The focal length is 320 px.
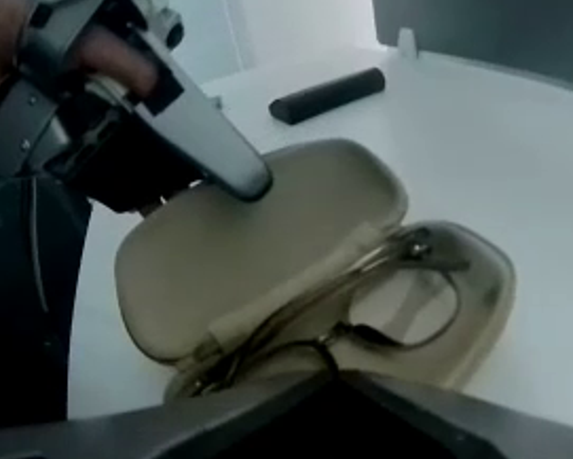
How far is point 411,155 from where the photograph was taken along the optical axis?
27.8 centimetres

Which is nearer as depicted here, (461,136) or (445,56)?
(461,136)

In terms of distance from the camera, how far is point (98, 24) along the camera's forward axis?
12.5 centimetres

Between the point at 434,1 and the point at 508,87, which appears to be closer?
the point at 508,87

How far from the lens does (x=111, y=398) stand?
0.17 m

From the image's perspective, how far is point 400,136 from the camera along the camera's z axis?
1.011ft

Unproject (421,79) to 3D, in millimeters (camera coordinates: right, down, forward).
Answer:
(201, -230, 428)

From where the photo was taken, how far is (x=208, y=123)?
0.15 m

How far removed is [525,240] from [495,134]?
0.498 feet

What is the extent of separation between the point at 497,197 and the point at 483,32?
13.82 inches

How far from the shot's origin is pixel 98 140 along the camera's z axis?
16.9 cm

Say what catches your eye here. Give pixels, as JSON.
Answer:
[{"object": "glasses", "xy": [409, 280]}]

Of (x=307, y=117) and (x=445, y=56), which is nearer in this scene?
(x=307, y=117)

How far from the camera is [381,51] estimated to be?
61.1 cm

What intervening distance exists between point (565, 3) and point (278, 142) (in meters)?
0.40

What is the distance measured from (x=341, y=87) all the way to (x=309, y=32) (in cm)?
51.7

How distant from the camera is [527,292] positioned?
147 millimetres

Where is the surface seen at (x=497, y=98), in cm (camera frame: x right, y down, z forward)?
(26.1, -16.5, 32.8)
